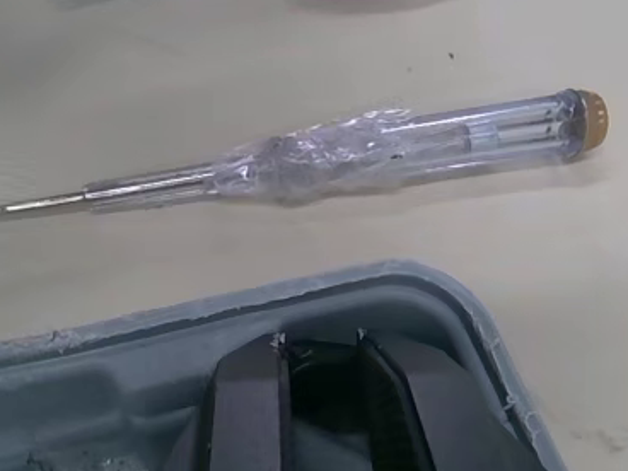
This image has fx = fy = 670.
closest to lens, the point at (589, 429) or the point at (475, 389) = point at (475, 389)
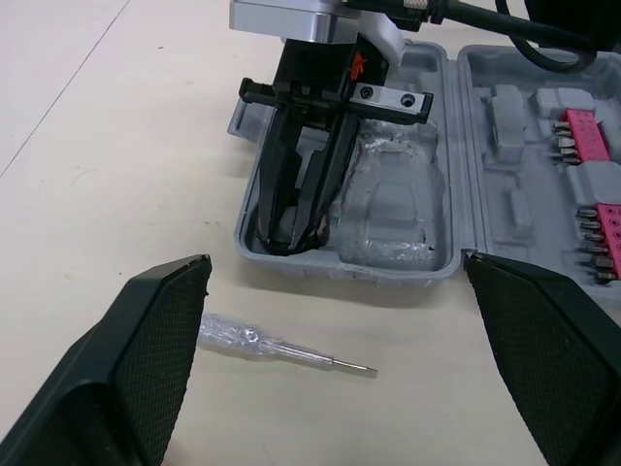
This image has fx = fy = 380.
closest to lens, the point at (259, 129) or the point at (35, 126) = point at (259, 129)
